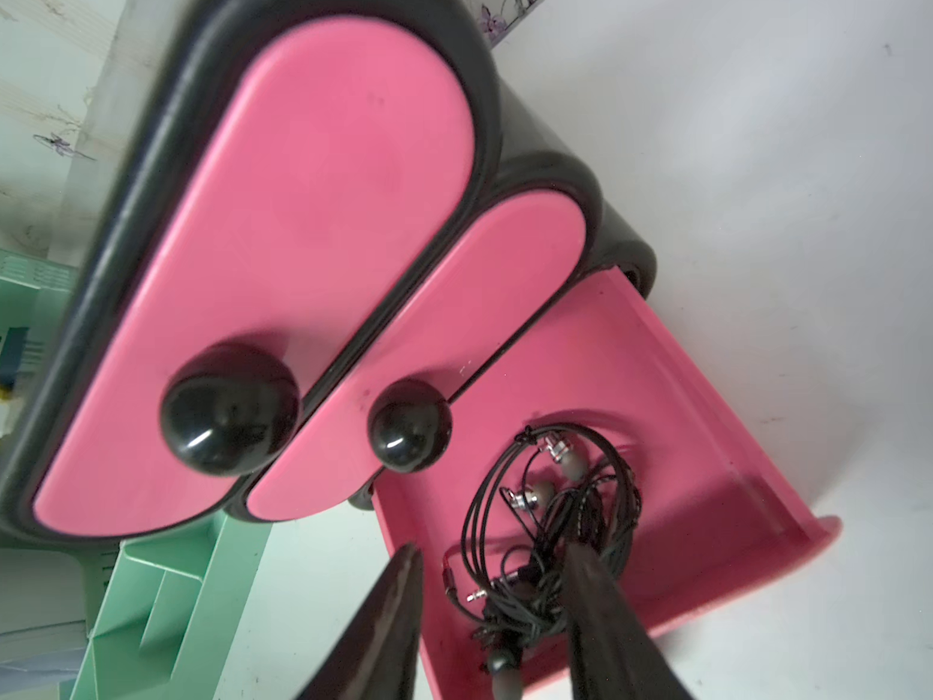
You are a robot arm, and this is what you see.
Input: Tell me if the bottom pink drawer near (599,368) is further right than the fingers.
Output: Yes
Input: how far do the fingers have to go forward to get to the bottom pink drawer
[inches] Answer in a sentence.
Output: In the pointing direction, the distance still to close between the jaws and the bottom pink drawer is 4.2 inches.
